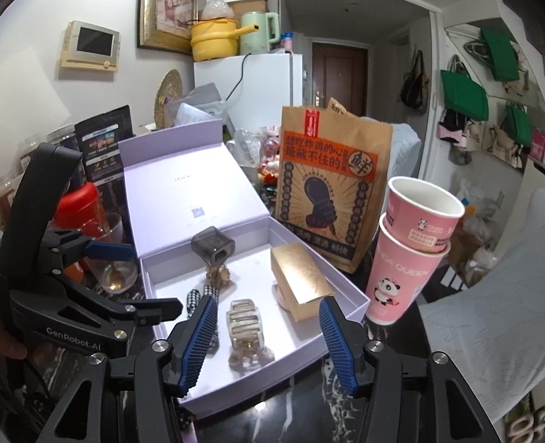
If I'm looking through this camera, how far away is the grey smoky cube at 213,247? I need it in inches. 11.3
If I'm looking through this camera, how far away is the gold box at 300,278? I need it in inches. 10.1
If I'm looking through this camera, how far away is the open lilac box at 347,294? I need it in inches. 10.4
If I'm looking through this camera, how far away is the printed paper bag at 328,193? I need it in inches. 12.7
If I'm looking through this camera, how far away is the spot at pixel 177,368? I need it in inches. 2.6
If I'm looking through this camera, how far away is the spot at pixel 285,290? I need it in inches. 10.5
